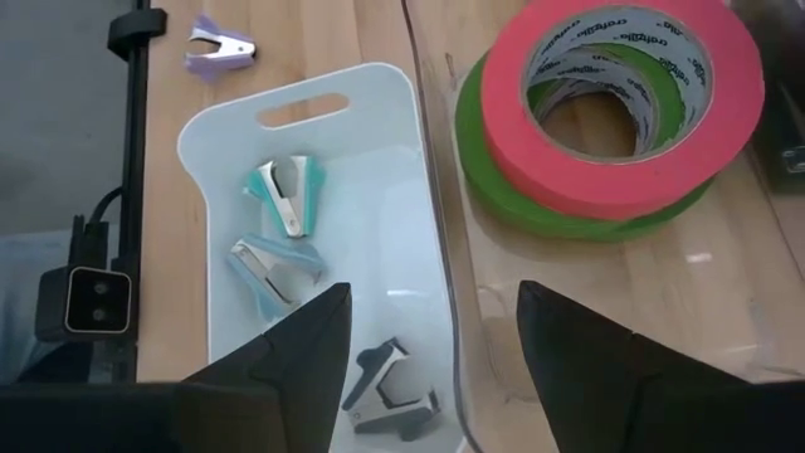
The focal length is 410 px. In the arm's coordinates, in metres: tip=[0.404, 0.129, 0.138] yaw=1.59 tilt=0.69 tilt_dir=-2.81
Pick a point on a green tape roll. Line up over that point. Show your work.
Green tape roll: pixel (510, 205)
Spot straight below the gripper: (476, 328)
Gap right in the picture: about 0.023 m
Gap up in the picture: about 0.059 m
Picture right, in the arm's axes = (cos(yaw), sin(yaw)) = (cos(1.59), sin(1.59)) = (-0.019, 1.000)
Picture up, in the arm's axes = (-sin(yaw), cos(yaw)) = (-1.000, -0.019)
Move = gap right * picture right + gap up * picture up = 0.023 * (-0.019, 1.000) + 0.059 * (-1.000, -0.019) = (-0.059, 0.022) m
Goal = tip + move = (0.404, 0.129) + (-0.059, 0.022) = (0.345, 0.151) m
Length of the move = sqrt((-0.059)^2 + 0.022^2) = 0.063 m
Lined up to begin with (within 0.02 m)? 0.063 >= 0.02, so no
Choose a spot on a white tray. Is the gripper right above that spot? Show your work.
White tray: pixel (375, 237)
Spot straight below the gripper: (476, 328)
Gap right in the picture: about -0.063 m
Gap up in the picture: about 0.060 m
Picture right, in the arm's axes = (cos(yaw), sin(yaw)) = (cos(1.59), sin(1.59)) = (-0.019, 1.000)
Picture up, in the arm's axes = (-sin(yaw), cos(yaw)) = (-1.000, -0.019)
Move = gap right * picture right + gap up * picture up = -0.063 * (-0.019, 1.000) + 0.060 * (-1.000, -0.019) = (-0.059, -0.064) m
Goal = tip + move = (0.404, 0.129) + (-0.059, -0.064) = (0.345, 0.065) m
Length of the move = sqrt((-0.059)^2 + (-0.064)^2) = 0.087 m
Lined up (within 0.02 m)? 0.087 >= 0.02, so no
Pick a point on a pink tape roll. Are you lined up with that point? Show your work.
Pink tape roll: pixel (688, 32)
Spot straight below the gripper: (476, 328)
Gap right in the picture: about 0.105 m
Gap up in the picture: about 0.123 m
Picture right, in the arm's axes = (cos(yaw), sin(yaw)) = (cos(1.59), sin(1.59)) = (-0.019, 1.000)
Picture up, in the arm's axes = (-sin(yaw), cos(yaw)) = (-1.000, -0.019)
Move = gap right * picture right + gap up * picture up = 0.105 * (-0.019, 1.000) + 0.123 * (-1.000, -0.019) = (-0.125, 0.103) m
Goal = tip + move = (0.404, 0.129) + (-0.125, 0.103) = (0.279, 0.232) m
Length of the move = sqrt((-0.125)^2 + 0.103^2) = 0.162 m
Lined up (within 0.02 m)? 0.162 >= 0.02, so no
